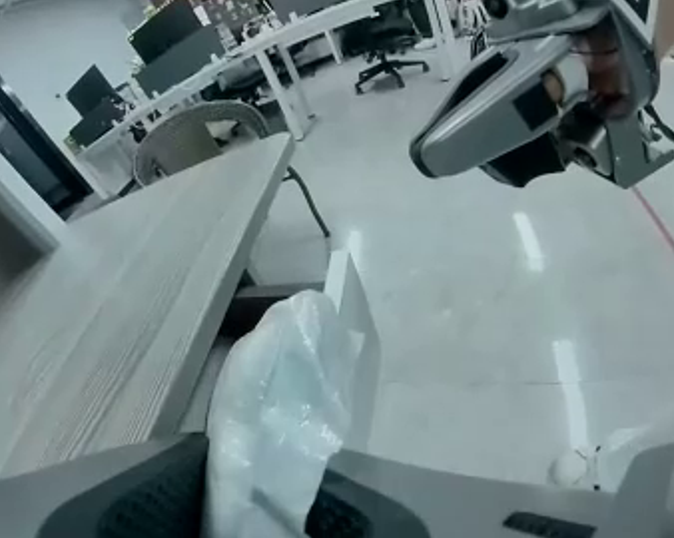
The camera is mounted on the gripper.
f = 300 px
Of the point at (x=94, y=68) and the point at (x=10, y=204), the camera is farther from the point at (x=94, y=68).
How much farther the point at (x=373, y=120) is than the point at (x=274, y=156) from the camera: 6 feet.
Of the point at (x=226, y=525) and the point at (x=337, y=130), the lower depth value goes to the point at (x=226, y=525).
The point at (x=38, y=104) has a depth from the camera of 6 feet.
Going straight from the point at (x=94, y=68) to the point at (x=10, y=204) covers 9 feet.
